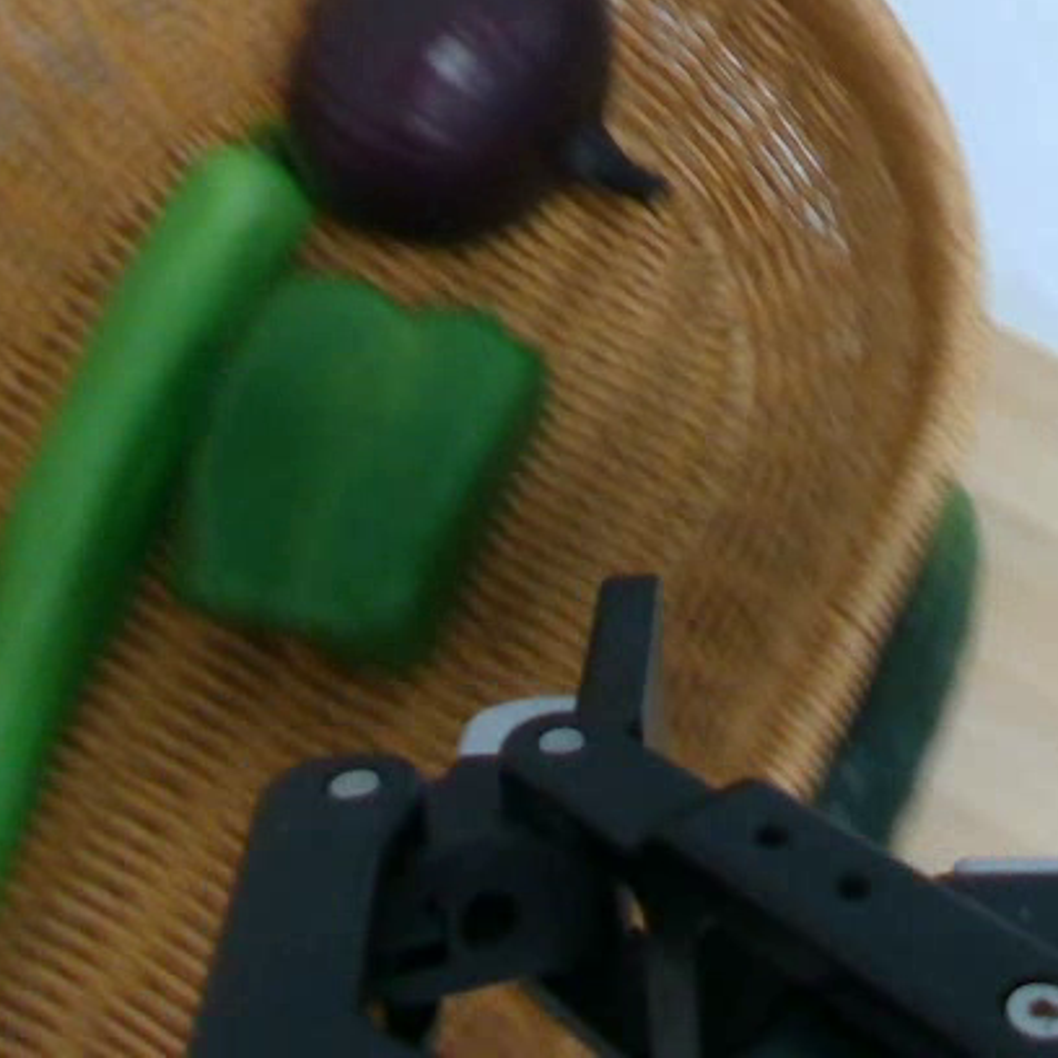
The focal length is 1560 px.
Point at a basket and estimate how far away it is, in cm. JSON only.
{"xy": [799, 307], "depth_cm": 39.1}
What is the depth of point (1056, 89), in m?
0.441
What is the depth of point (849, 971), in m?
0.100
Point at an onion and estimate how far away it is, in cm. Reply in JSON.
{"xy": [449, 71], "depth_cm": 33.4}
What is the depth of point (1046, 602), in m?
0.390
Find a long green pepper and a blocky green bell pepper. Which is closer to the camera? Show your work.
Long green pepper: at (99, 488), depth ≈ 34.6 cm
Blocky green bell pepper: at (343, 462), depth ≈ 31.3 cm
Compare the depths: 31.3 < 34.6
Closer to the camera: blocky green bell pepper
